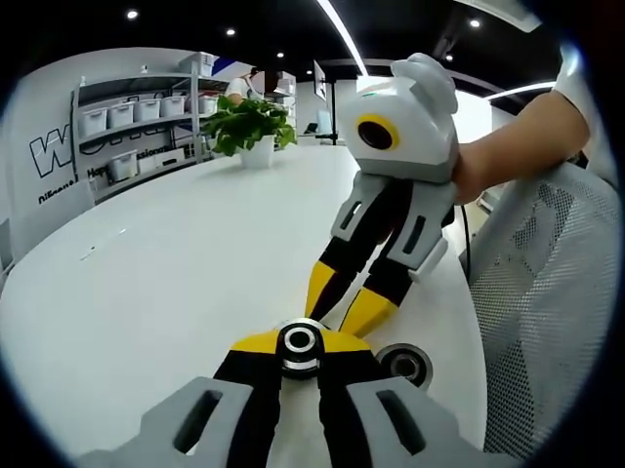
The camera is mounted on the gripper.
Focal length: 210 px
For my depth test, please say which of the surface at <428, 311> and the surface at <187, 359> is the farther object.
The surface at <428, 311> is further.
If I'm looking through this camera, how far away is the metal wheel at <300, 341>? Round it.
Its depth is about 0.12 m.
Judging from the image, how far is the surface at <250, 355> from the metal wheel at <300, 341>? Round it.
Approximately 0.05 m.
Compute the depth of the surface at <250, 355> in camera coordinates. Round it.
The camera is 0.08 m from the surface at <250, 355>.
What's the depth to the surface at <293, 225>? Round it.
Around 0.31 m.
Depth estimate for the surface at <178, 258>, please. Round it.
Maybe 0.23 m.
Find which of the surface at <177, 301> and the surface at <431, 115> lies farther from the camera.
The surface at <177, 301>, by depth.
